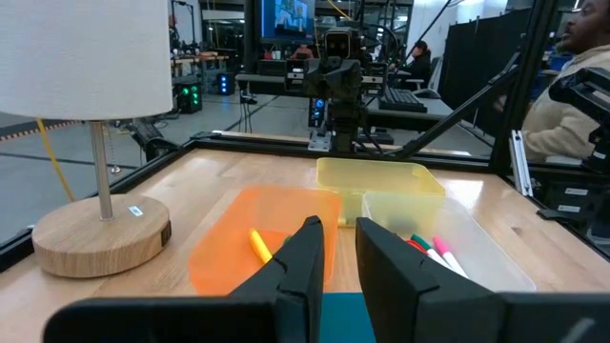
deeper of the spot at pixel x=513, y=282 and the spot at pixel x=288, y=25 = the spot at pixel x=288, y=25
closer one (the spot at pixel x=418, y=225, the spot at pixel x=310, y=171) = the spot at pixel x=418, y=225
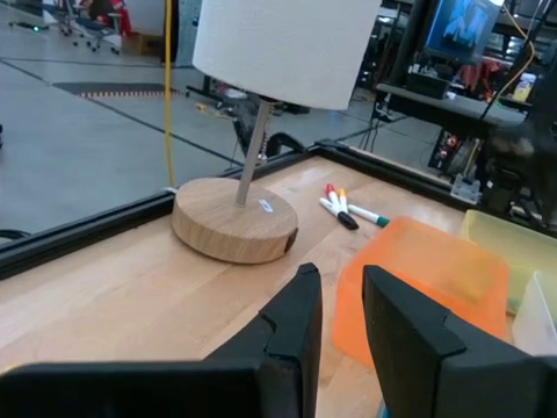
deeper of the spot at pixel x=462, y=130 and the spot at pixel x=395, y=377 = the spot at pixel x=462, y=130
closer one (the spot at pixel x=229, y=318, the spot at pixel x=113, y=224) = the spot at pixel x=229, y=318
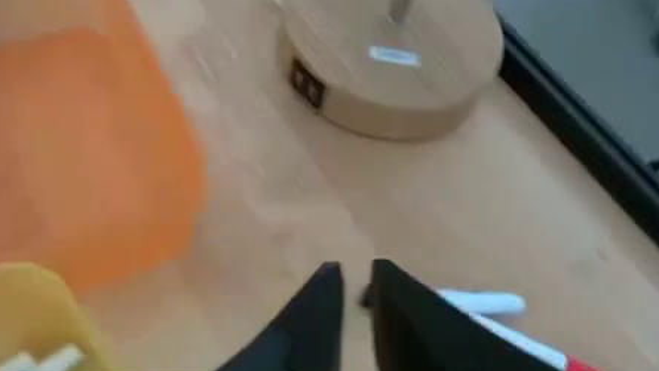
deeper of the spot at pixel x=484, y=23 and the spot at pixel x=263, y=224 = the spot at pixel x=484, y=23
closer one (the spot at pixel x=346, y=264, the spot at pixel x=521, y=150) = the spot at pixel x=346, y=264
